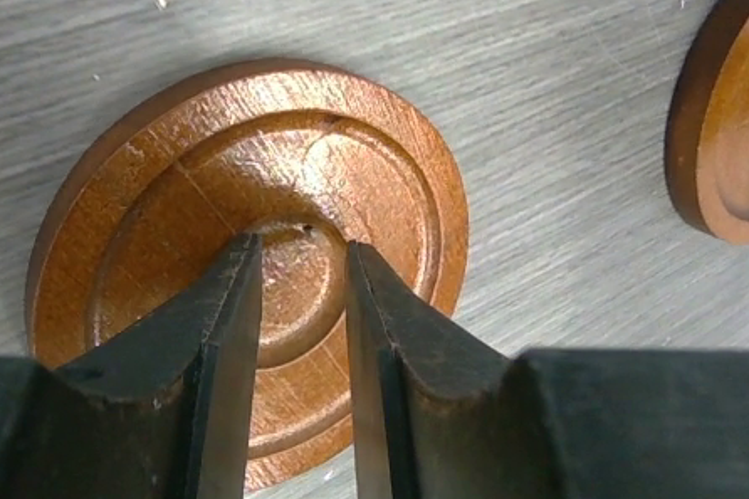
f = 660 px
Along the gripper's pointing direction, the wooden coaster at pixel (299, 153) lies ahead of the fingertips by 1.2 cm.
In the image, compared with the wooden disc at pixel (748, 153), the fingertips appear lower.
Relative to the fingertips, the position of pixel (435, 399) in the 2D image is lower.
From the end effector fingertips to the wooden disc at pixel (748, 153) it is 17.4 cm.
